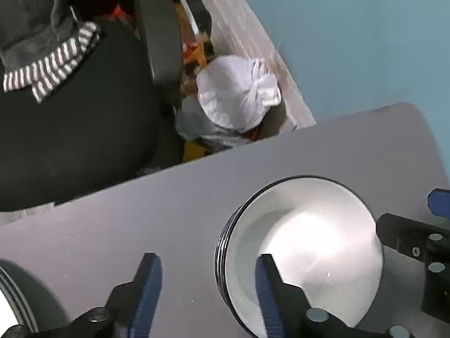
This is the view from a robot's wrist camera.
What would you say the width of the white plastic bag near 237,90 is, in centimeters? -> Roughly 18.2 cm.
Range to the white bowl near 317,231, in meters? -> Roughly 0.195 m.
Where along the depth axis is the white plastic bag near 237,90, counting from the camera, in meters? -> Roughly 0.622 m.
